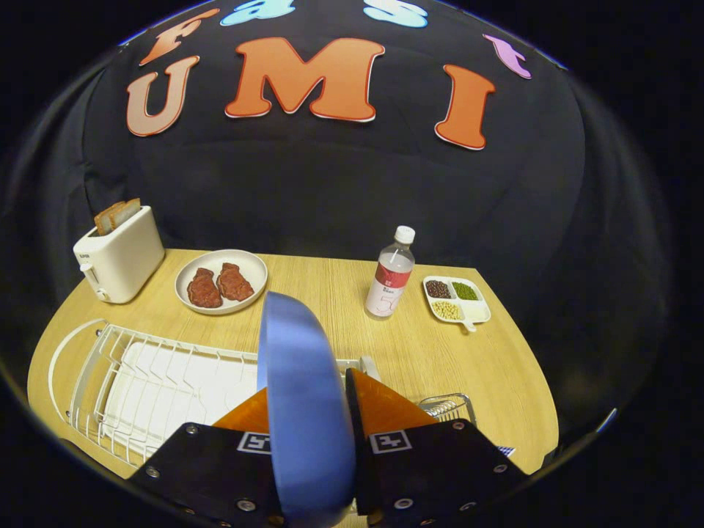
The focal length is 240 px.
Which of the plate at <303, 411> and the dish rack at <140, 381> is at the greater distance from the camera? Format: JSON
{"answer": "dish rack"}
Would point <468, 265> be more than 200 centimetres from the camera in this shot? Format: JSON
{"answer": false}
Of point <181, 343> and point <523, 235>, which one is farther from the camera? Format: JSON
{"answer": "point <523, 235>"}
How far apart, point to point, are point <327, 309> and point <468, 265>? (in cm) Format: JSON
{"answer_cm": 54.2}
